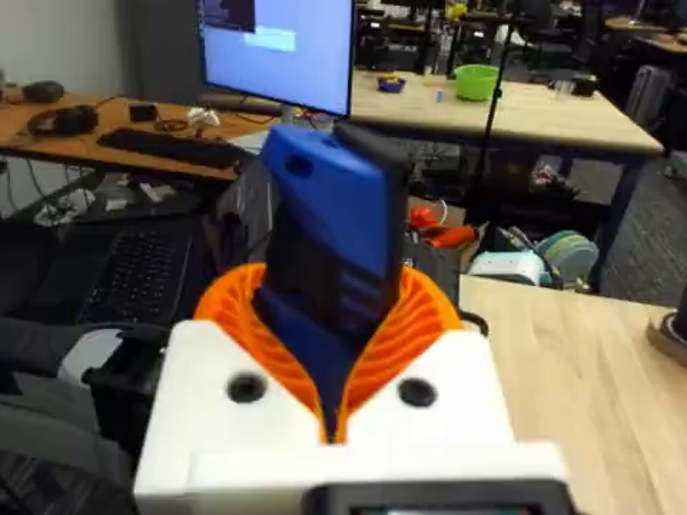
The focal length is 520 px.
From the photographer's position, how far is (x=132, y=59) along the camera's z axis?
11.925 feet

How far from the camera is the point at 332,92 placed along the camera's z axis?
5.174 ft

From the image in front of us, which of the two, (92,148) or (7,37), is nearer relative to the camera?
(92,148)

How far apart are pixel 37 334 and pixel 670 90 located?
609.5 cm

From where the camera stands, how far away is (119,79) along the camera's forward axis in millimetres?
3498

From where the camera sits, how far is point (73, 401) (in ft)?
1.248

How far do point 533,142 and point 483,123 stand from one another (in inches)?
8.90

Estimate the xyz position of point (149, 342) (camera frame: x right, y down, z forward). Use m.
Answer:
(-0.154, 0.068, 0.407)

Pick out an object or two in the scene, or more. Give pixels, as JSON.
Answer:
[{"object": "screwdriver", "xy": [329, 245]}]

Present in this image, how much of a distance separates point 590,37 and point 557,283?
676.1 centimetres

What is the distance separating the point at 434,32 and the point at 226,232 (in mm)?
4747

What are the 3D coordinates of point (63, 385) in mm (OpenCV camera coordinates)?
(-207, 95, 377)

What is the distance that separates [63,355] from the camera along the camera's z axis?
0.388 meters

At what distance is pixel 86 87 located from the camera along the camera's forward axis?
3.153 m

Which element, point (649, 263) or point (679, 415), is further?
point (649, 263)

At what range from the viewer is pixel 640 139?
91.31 inches

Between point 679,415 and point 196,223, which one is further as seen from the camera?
point 196,223

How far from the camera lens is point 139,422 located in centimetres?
36.2
